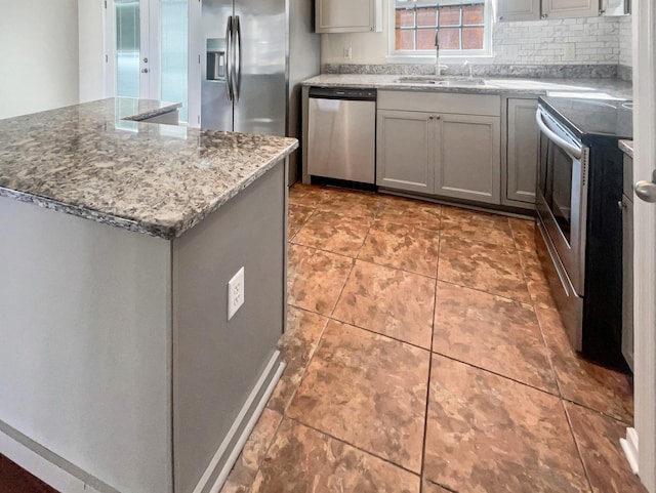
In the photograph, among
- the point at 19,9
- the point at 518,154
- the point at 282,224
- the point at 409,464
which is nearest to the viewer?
the point at 409,464

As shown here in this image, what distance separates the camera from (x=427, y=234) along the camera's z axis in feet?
9.55

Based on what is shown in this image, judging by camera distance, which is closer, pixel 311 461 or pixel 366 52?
pixel 311 461

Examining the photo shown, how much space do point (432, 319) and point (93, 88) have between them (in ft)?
17.6

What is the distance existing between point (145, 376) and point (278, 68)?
3.09m

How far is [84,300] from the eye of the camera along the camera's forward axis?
3.05ft

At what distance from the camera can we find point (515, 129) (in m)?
2.97

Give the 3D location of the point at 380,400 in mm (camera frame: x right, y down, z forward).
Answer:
(184, 536, 1451)

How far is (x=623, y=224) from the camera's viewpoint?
1.46 meters

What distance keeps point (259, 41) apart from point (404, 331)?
2735 millimetres

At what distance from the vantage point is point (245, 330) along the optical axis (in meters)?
1.25

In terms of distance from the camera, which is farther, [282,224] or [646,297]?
[282,224]

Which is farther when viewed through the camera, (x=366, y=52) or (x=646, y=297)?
(x=366, y=52)

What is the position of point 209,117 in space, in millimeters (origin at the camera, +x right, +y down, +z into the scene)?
(-1032, -1126, 3629)

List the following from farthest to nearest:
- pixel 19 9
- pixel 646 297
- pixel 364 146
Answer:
pixel 19 9, pixel 364 146, pixel 646 297

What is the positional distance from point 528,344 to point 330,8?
339 cm

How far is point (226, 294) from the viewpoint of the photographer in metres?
1.08

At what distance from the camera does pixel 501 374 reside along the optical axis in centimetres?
158

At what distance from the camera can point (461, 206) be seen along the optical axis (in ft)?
11.2

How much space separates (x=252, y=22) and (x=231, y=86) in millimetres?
532

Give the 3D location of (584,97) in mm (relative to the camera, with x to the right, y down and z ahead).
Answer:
(1476, -854, 2393)

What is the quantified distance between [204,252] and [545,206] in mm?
2032

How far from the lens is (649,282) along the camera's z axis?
986mm
